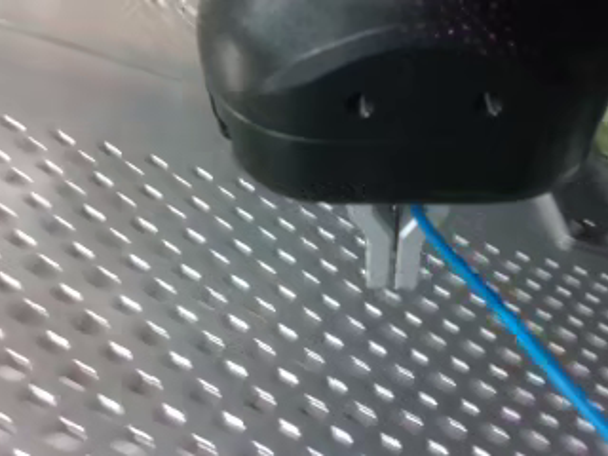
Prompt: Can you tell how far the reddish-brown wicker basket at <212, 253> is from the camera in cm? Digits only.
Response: No reddish-brown wicker basket in view

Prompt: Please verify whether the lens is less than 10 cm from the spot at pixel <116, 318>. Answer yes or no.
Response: No

